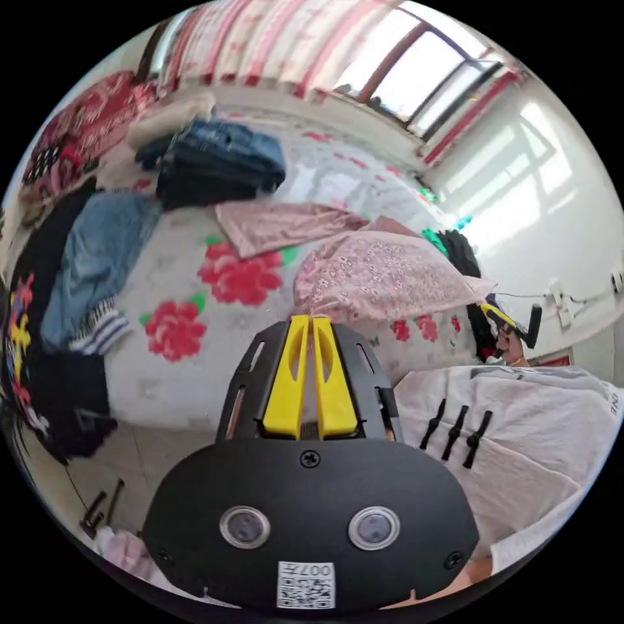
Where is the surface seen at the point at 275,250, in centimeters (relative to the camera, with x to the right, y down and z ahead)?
(-10.7, -18.6, 47.7)

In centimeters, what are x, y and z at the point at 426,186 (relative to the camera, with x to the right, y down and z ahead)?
(134.8, -158.5, 162.0)

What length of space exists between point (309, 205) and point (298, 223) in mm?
130

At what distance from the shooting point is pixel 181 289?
0.347 m

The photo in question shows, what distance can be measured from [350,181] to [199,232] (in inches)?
34.30

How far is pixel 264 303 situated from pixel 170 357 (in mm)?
239

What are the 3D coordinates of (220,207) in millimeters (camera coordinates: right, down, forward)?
(-297, -347, 464)

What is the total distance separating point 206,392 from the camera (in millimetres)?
304

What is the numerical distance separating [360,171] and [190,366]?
141.1 centimetres

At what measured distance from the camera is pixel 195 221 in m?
0.416

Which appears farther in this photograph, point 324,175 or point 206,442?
point 324,175

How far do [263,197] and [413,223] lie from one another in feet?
3.006

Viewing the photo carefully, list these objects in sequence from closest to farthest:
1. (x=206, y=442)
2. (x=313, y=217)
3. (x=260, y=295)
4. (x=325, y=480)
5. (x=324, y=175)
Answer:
(x=325, y=480), (x=206, y=442), (x=260, y=295), (x=313, y=217), (x=324, y=175)

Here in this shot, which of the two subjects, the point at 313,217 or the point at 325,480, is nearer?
the point at 325,480

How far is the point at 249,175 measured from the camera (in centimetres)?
48.7

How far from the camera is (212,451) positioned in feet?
0.149

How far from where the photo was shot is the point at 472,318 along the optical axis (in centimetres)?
82.8

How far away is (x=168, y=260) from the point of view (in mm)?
353

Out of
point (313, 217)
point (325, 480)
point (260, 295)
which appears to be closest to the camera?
point (325, 480)

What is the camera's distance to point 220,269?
1.311 feet

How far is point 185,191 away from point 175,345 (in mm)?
498

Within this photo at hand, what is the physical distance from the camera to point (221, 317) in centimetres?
36.4

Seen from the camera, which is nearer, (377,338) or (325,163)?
(377,338)
